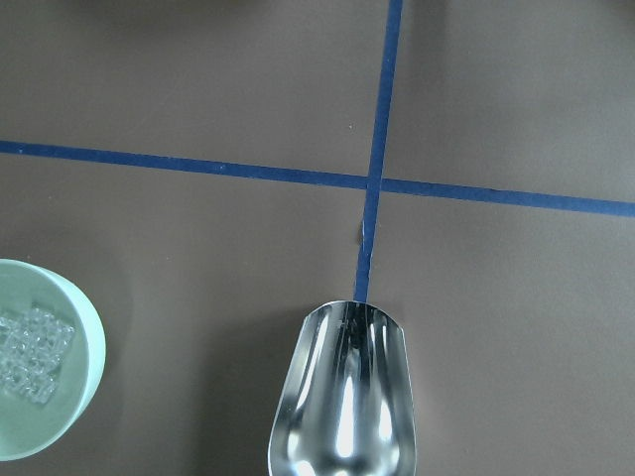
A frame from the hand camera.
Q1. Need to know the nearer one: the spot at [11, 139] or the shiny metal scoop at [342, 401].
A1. The shiny metal scoop at [342, 401].

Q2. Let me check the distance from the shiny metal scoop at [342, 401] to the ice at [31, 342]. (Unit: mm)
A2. About 247 millimetres.

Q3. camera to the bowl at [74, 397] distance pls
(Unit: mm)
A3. About 352 millimetres.

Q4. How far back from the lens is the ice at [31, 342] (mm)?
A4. About 359 millimetres.

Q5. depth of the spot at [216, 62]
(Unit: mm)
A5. About 363 millimetres.

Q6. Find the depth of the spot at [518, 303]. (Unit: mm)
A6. About 334 millimetres.

